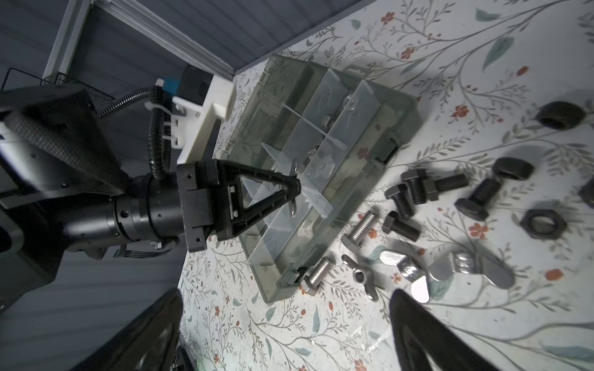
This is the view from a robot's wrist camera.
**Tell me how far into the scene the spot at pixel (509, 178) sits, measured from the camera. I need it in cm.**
17.9

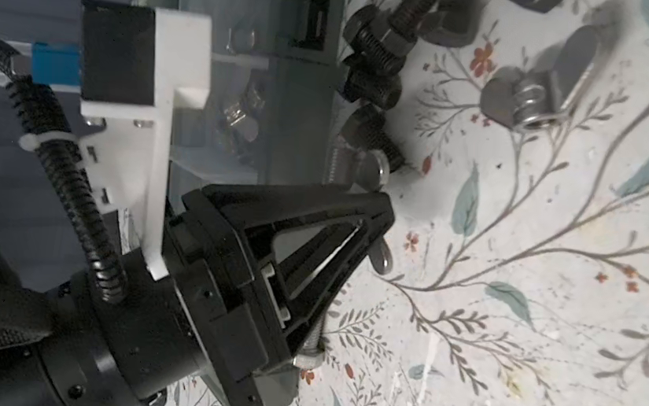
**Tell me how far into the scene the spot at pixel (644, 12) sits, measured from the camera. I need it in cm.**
20.0

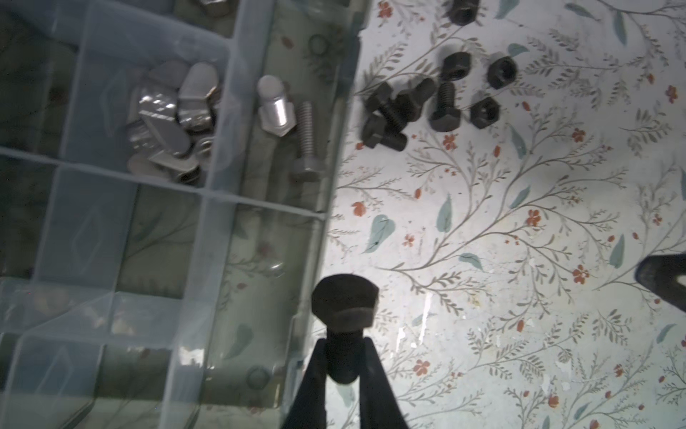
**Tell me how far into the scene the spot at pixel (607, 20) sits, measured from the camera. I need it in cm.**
23.7

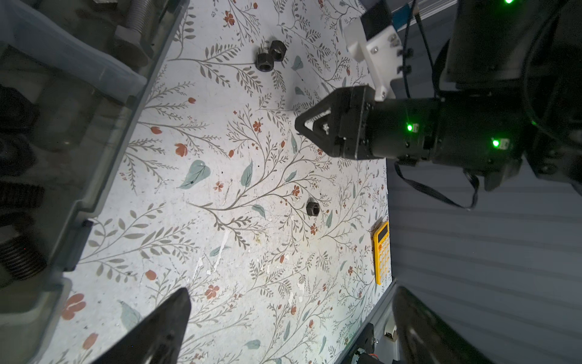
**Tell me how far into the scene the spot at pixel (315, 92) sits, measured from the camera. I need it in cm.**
35.1

